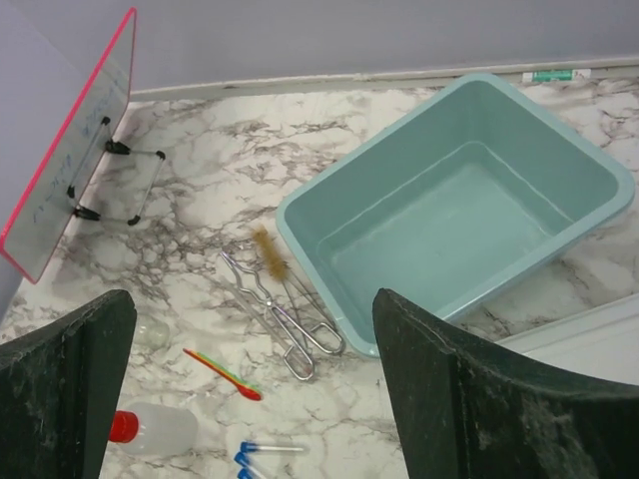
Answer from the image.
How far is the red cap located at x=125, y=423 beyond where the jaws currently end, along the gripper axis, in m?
0.073 meters

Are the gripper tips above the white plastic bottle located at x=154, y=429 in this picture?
yes

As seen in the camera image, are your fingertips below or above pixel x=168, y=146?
below

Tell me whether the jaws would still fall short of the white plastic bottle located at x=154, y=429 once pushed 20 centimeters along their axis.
no

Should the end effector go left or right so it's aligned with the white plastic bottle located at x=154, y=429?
left

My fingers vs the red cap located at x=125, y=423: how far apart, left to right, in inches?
6.0 inches left

